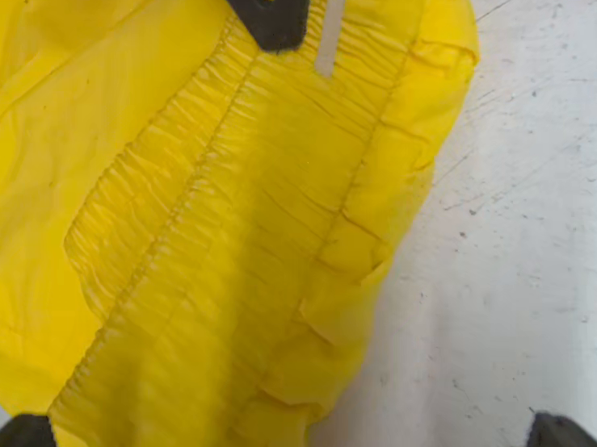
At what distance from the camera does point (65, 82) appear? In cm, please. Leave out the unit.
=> 25.3
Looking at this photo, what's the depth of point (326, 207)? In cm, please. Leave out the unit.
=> 17.5
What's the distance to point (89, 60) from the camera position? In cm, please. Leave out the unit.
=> 24.6
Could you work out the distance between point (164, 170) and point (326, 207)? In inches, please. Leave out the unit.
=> 2.2
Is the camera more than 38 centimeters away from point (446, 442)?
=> No.
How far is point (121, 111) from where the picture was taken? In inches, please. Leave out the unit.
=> 9.4
